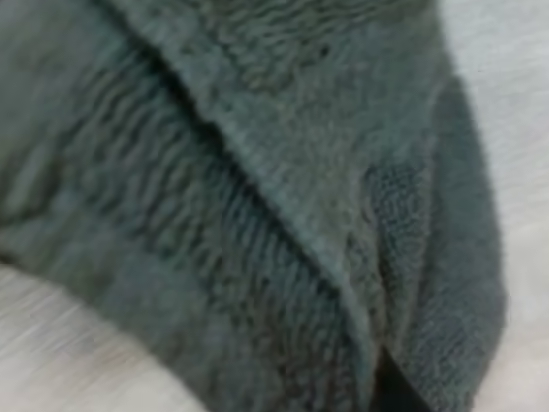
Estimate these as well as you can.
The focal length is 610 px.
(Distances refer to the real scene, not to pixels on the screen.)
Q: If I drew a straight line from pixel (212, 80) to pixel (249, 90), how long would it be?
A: Somewhere around 0.8cm.
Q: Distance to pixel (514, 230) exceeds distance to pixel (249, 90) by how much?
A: I'd say 9.6cm.
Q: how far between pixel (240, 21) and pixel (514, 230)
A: The distance is about 14.3cm.
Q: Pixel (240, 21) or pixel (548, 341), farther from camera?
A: Probably pixel (548, 341).
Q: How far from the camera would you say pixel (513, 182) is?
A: Maybe 22.3cm.
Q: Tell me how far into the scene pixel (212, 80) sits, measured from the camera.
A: I'd estimate 12.4cm.
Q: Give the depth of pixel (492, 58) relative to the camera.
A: Maybe 20.7cm.
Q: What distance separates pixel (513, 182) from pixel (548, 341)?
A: roughly 7.5cm
